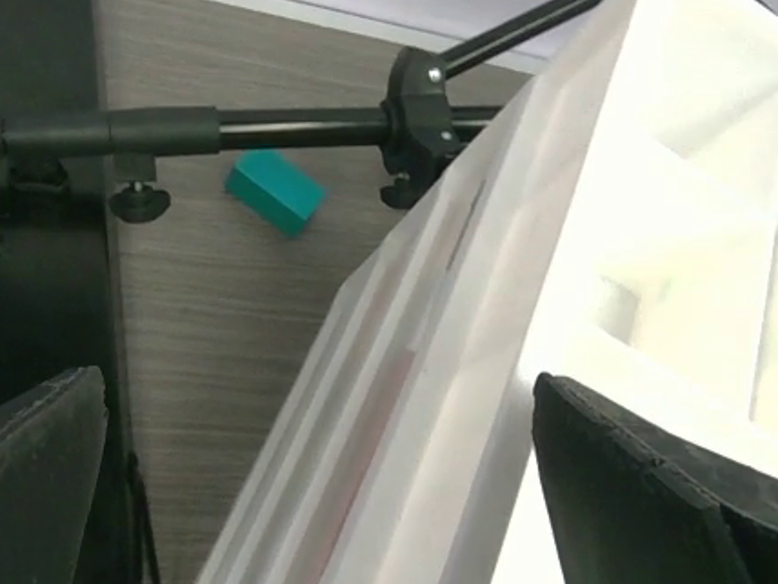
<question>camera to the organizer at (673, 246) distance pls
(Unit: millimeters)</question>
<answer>About 229 millimeters</answer>
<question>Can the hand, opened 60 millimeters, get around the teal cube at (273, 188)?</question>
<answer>Yes</answer>
